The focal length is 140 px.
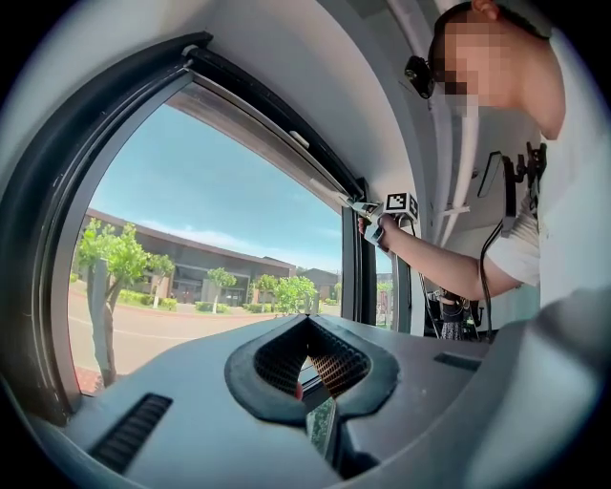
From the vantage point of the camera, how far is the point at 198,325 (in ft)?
0.853

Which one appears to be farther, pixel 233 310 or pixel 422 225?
pixel 422 225

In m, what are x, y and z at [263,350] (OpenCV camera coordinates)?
(-0.022, 0.054, 0.062)

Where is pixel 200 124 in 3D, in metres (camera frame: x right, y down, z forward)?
(-0.317, -0.360, 0.303)

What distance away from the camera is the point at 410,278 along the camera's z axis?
242.1 centimetres

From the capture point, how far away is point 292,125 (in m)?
0.358

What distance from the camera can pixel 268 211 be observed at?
42.8 cm

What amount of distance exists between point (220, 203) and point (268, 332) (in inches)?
14.22

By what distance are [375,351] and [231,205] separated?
1.340 feet

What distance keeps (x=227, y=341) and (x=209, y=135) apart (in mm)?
518

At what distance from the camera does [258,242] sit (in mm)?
392

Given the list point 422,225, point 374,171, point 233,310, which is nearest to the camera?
point 233,310

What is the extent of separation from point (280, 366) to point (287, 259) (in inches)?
15.12

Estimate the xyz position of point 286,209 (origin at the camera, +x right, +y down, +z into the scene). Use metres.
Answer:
(-0.065, -0.114, 0.475)

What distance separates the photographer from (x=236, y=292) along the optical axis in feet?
1.093

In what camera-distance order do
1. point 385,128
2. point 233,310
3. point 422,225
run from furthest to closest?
point 422,225
point 385,128
point 233,310

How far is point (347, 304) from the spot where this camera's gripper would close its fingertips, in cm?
52.3

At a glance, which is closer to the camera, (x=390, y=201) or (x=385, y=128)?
(x=390, y=201)

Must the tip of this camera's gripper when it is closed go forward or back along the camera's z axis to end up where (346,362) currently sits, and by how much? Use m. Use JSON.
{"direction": "back", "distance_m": 0.045}

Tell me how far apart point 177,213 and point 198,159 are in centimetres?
16.1

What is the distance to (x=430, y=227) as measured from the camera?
5.473 ft

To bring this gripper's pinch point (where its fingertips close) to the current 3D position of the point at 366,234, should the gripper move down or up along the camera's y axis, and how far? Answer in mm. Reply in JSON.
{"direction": "up", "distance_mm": 79}

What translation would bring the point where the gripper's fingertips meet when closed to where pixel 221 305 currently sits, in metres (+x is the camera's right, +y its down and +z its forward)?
(-0.213, 0.096, 0.194)

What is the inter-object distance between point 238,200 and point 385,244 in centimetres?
42.5

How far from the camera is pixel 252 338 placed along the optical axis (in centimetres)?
6.9

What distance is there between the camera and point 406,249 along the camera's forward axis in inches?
12.99

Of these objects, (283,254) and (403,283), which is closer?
(283,254)
